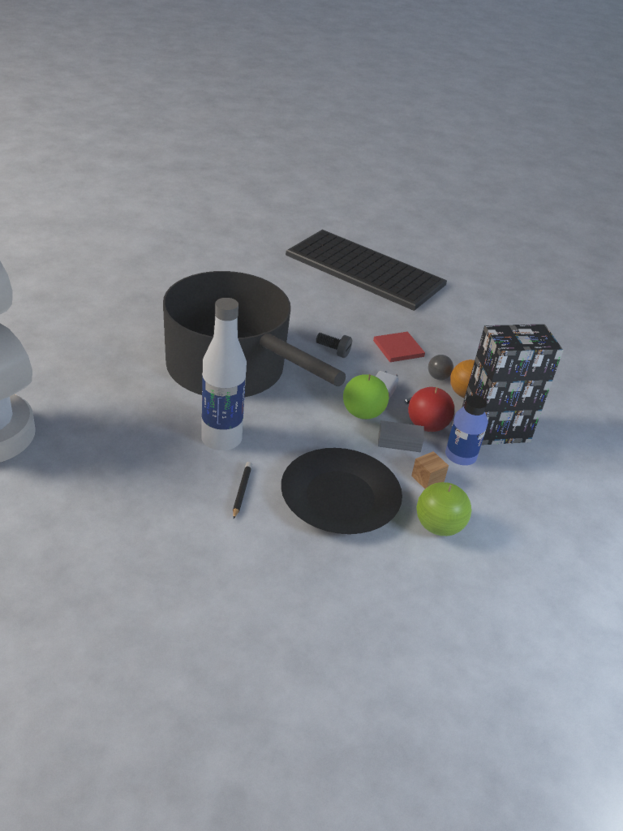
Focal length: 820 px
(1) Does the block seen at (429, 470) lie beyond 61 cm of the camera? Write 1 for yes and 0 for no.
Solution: 1
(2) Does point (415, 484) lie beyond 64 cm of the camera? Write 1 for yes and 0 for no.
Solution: 1
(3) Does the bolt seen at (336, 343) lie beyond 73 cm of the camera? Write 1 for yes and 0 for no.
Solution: 1
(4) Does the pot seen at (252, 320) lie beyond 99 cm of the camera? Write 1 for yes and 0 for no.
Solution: 1
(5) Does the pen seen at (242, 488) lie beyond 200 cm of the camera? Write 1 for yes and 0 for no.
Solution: 0
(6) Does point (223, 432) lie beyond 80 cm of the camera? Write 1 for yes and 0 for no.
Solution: 1
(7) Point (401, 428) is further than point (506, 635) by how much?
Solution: Approximately 24.0 cm.
